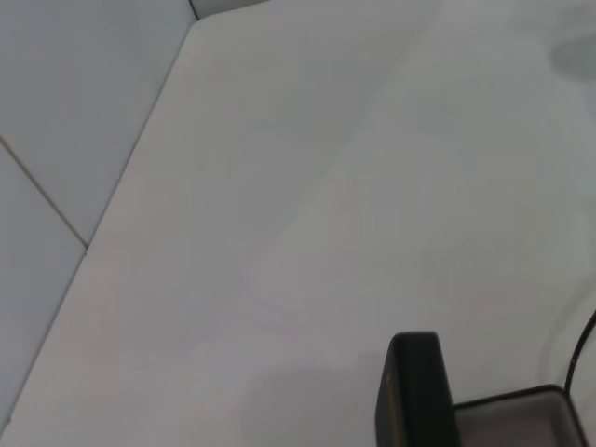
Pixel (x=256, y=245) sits 43.1 cm from the camera.
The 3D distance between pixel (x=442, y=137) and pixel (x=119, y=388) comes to 30.0 cm.
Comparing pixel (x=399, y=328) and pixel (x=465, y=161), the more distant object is pixel (x=465, y=161).
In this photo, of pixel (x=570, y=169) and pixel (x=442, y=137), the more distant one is pixel (x=442, y=137).
